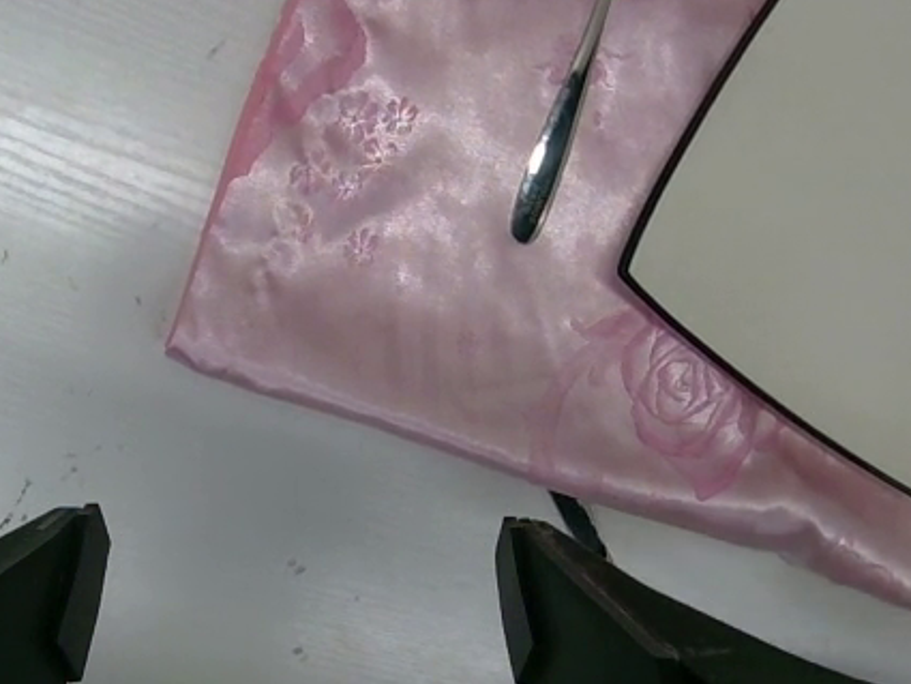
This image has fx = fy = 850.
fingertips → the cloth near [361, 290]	20.8 cm
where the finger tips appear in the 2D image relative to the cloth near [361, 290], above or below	below
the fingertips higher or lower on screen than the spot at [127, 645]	higher
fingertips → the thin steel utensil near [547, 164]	25.5 cm
